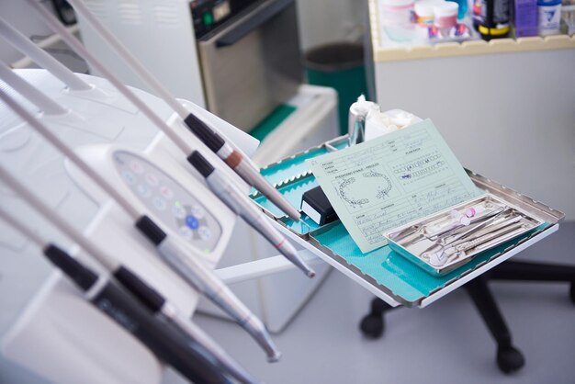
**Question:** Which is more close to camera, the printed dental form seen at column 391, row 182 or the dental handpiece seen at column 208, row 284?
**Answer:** The dental handpiece

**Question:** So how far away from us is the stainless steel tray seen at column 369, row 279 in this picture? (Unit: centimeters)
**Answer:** 125.4 cm

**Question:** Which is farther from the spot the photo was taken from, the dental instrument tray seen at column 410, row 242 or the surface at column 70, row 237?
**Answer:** The dental instrument tray seen at column 410, row 242

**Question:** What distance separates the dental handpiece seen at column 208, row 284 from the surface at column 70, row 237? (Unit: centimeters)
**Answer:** 15.3 cm

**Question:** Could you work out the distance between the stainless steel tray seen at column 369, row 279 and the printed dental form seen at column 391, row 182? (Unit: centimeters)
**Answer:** 15.1 cm

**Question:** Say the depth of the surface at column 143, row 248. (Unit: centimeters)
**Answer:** 102.1 cm

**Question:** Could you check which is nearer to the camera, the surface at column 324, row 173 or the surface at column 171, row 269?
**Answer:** The surface at column 171, row 269

